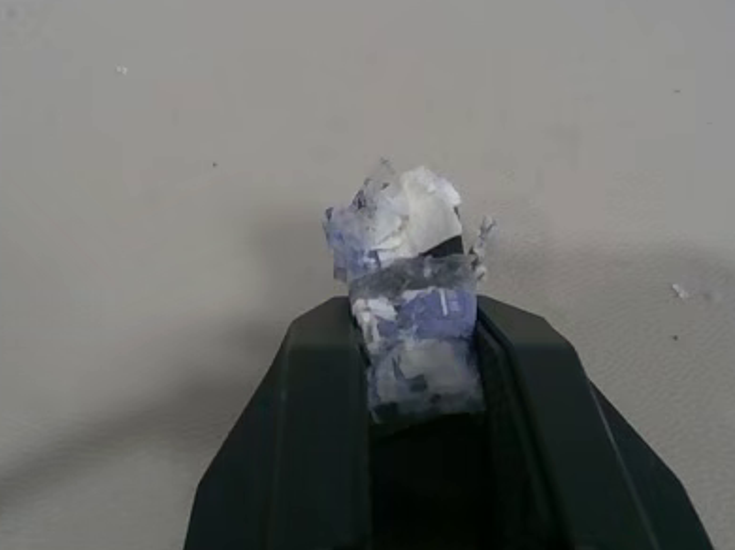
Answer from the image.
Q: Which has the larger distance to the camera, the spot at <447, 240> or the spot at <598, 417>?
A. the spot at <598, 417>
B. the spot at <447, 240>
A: B
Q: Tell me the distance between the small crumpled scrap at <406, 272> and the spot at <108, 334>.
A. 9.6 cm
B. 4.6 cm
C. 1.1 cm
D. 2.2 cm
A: B
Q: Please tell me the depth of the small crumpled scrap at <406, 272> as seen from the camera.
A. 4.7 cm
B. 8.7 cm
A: B
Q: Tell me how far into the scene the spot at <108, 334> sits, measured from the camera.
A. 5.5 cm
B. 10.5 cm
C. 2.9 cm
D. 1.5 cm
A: B
